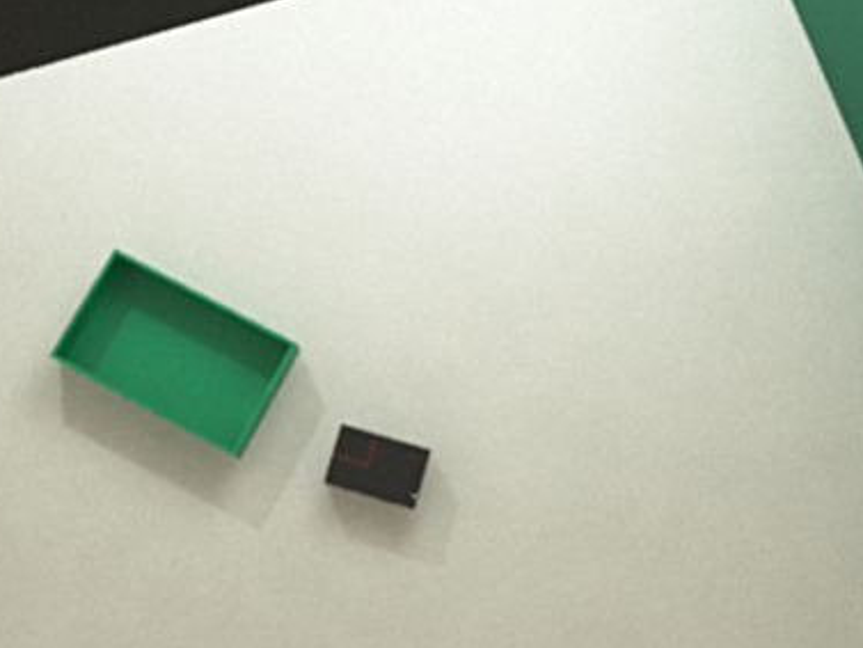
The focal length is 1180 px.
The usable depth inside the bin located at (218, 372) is 2.9 cm.
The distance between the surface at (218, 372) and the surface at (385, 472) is 15.7 cm.
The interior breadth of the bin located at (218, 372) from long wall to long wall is 9.0 cm.
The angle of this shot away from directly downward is 11 degrees.
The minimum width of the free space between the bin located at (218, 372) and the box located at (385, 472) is 5.9 cm.
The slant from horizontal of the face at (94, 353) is 0 degrees.
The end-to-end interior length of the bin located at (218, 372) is 15.7 cm.
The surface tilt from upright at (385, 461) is 90 degrees.
